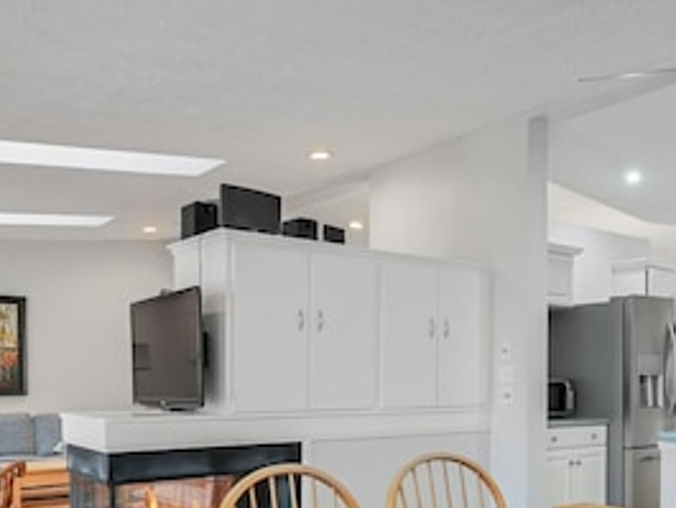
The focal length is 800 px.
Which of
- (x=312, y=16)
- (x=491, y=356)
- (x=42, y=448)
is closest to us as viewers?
(x=312, y=16)

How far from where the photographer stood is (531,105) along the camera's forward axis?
3.87m

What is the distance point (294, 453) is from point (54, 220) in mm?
4031

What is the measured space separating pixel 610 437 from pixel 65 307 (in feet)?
17.4

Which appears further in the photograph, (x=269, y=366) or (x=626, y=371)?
(x=626, y=371)

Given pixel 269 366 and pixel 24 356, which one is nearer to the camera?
pixel 269 366

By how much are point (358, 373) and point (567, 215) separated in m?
3.62

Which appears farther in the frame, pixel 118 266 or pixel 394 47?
pixel 118 266

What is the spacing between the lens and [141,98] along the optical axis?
383cm

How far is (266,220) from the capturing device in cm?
388

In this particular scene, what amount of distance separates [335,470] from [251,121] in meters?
1.80

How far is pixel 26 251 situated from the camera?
786cm

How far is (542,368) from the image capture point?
4.09 metres

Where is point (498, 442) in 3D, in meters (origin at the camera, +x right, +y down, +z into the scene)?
(0.88, 1.03, 4.17)

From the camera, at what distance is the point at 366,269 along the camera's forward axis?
4038mm

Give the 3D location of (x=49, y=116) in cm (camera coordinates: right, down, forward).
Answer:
(-137, -64, 407)

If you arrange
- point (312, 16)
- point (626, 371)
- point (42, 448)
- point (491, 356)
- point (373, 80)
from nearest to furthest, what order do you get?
point (312, 16), point (373, 80), point (491, 356), point (626, 371), point (42, 448)

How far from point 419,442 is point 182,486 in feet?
4.06

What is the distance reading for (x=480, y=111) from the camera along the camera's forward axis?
156 inches

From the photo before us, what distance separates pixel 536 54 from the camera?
10.6ft

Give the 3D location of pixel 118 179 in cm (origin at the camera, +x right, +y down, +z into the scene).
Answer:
(-141, -45, 542)

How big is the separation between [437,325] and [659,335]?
215 cm

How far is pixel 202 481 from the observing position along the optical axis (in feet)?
11.5
